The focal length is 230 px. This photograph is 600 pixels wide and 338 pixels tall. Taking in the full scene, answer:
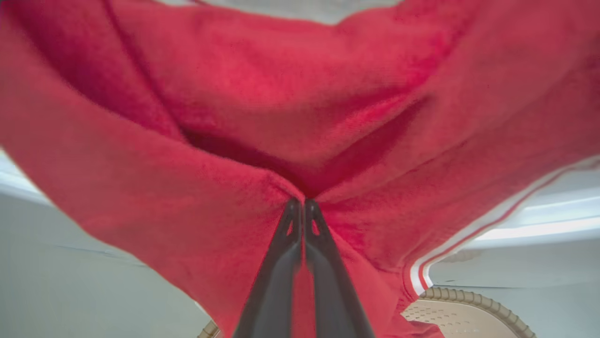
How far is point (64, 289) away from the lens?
29.6 centimetres

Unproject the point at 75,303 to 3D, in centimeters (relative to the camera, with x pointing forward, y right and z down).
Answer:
(28.7, -29.8, 16.0)

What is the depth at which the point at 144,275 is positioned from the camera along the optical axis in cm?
29.9

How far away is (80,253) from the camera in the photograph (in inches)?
12.53

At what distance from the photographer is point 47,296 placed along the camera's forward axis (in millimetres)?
292

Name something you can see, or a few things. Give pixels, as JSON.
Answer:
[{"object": "clothes", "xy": [281, 117]}]

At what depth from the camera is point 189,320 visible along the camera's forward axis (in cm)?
27.2

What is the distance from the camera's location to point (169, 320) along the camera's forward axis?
27.4 cm

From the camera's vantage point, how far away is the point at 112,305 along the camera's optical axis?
0.930ft

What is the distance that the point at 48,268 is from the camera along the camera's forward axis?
0.310 metres

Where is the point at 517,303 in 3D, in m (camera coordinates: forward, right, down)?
(0.261, 0.260, 0.144)

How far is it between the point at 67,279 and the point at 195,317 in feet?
0.657
